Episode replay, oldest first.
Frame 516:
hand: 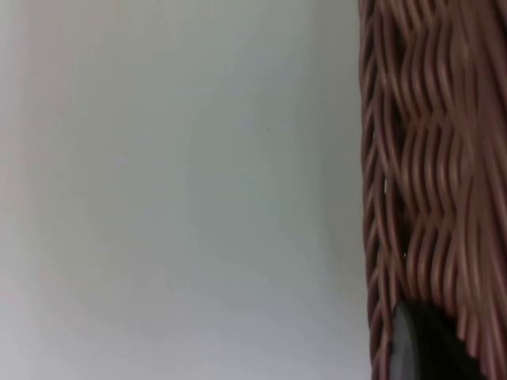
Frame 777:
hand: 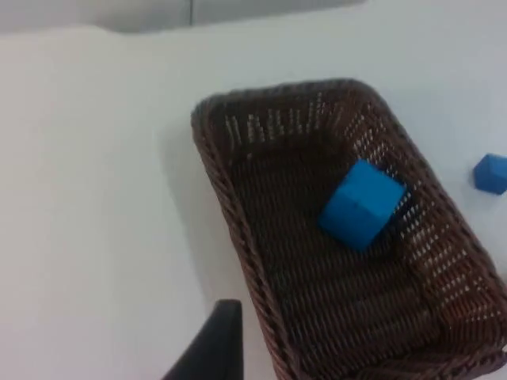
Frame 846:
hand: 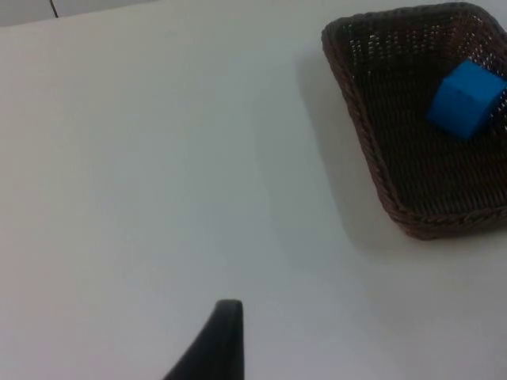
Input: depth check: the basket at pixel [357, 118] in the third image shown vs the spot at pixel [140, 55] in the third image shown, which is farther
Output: The spot at pixel [140, 55] in the third image shown
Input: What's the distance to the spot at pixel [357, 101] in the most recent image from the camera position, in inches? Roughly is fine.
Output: 19 inches
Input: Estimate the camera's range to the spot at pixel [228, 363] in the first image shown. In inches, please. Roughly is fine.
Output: 11 inches
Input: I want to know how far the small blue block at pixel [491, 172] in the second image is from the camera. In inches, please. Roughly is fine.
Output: 20 inches
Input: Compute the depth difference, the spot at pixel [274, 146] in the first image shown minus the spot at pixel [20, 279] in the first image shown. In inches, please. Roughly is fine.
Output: 2 inches
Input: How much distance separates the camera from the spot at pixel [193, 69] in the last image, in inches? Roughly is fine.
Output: 24 inches
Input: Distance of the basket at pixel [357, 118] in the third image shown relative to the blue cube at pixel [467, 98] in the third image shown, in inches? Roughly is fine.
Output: 4 inches
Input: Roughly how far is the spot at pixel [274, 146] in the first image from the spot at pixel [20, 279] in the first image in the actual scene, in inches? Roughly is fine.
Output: 6 inches
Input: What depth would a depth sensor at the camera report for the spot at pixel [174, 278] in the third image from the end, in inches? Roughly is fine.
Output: 11 inches
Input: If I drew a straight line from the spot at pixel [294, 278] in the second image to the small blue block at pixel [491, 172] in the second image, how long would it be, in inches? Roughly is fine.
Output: 10 inches
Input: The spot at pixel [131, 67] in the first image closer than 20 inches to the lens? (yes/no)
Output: Yes
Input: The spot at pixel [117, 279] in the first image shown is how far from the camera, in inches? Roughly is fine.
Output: 10 inches
